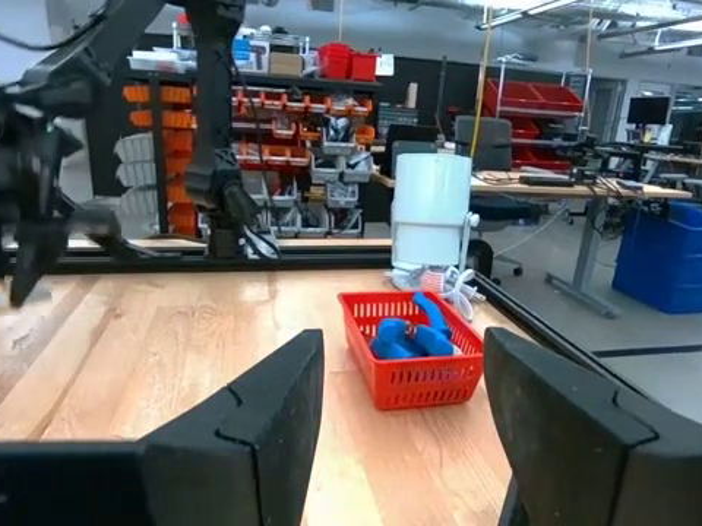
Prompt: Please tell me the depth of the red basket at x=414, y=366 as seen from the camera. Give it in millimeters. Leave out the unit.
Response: 395

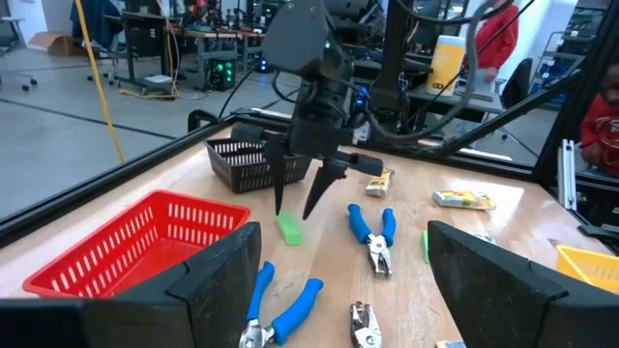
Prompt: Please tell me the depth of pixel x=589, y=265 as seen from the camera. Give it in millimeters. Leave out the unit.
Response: 341

